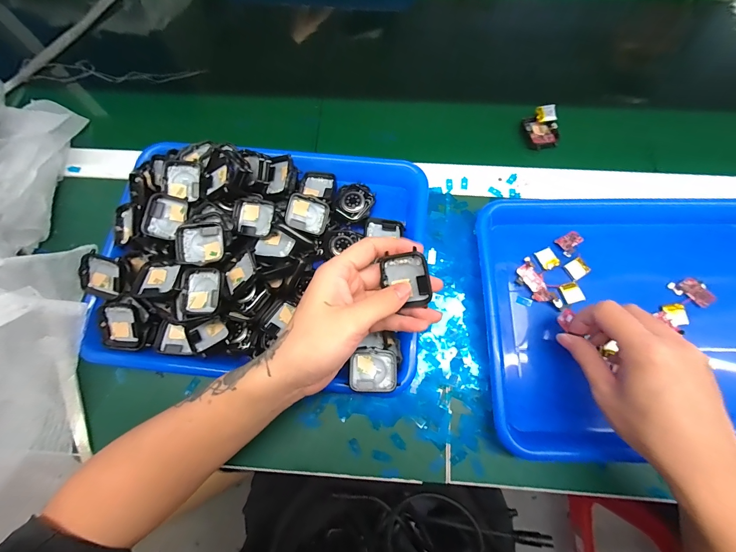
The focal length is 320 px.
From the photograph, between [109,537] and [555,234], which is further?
[555,234]

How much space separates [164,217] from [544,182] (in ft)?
1.359

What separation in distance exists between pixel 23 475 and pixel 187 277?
0.245m

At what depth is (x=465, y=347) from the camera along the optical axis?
0.329 m

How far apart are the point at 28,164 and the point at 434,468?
0.526 meters

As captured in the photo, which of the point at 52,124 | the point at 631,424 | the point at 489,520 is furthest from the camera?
the point at 489,520

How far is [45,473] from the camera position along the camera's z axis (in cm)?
31.7

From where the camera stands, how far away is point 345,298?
0.782 ft

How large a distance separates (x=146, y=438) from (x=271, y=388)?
0.371 ft

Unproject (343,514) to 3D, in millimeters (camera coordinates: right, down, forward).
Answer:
(-27, 264, 357)

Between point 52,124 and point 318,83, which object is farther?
point 318,83

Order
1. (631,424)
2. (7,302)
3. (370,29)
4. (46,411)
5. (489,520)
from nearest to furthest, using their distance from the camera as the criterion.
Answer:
(631,424)
(7,302)
(46,411)
(489,520)
(370,29)

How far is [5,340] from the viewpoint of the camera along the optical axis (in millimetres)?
267

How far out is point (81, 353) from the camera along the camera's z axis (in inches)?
11.89

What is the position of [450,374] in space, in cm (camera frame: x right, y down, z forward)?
(8.3, 9.9, 32.3)

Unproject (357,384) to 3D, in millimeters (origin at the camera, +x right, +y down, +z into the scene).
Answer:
(-10, 99, 294)

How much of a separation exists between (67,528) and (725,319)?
660mm

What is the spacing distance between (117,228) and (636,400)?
0.484 meters

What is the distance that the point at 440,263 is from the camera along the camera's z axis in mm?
350

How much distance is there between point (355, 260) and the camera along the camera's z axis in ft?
0.811

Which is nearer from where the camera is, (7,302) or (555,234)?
(7,302)

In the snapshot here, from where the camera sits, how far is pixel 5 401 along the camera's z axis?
1.005ft

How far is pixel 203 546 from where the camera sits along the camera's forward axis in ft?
2.862
